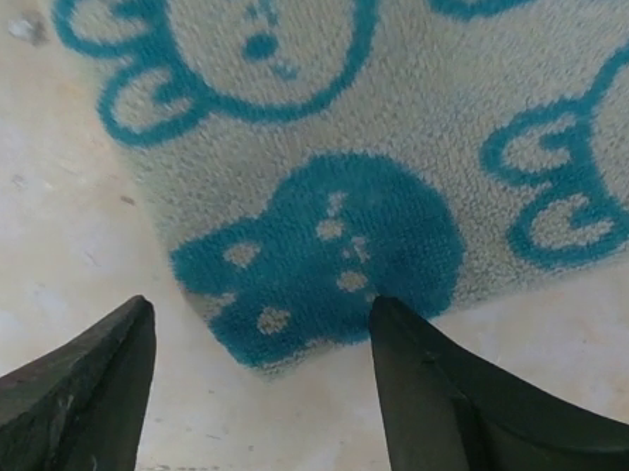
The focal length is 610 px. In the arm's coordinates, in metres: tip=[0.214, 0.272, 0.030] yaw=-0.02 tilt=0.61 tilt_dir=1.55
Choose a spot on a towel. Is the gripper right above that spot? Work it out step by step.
Towel: pixel (467, 86)
Going straight down, the gripper lands at: (266, 303)
Error right in the image ≈ 0.045 m
Error up in the image ≈ 0.053 m
Image right, in the arm's axes = (cos(yaw), sin(yaw)) = (cos(-0.02), sin(-0.02)) = (1.000, -0.020)
Image up, in the arm's axes = (-sin(yaw), cos(yaw)) = (0.020, 1.000)
Move = error right * image right + error up * image up = 0.045 * (1.000, -0.020) + 0.053 * (0.020, 1.000) = (0.046, 0.052) m
New position = tip + move = (0.214, 0.272) + (0.046, 0.052) = (0.260, 0.324) m
Distance to move = sqrt(0.046^2 + 0.052^2) = 0.069 m
Lined up (within 0.02 m)? 0.069 >= 0.02, so no
